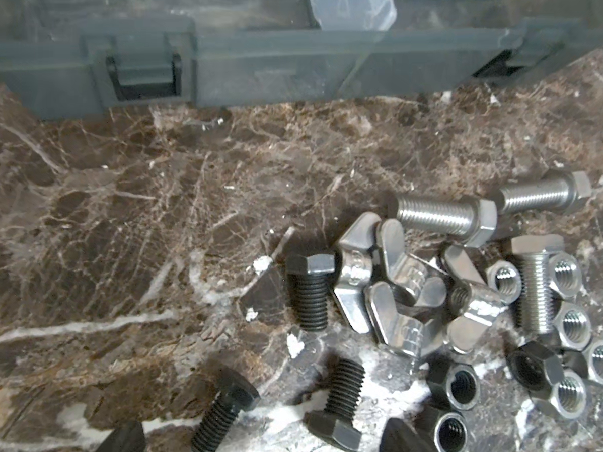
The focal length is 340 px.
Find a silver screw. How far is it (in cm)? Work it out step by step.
Pixel: (563, 190)
Edge pixels: (494, 192), (591, 191)
Apparent size = √((591 − 494)² + (192 − 191)²) = 97 px
True size ≈ 5.2 cm
Depth = focal length × true size / apparent size = 340 × 5.2 / 97 = 18.2 cm
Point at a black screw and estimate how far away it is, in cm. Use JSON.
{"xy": [238, 395], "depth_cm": 13.8}
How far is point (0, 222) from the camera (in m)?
0.141
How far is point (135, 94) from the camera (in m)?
0.140
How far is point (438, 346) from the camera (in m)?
0.173
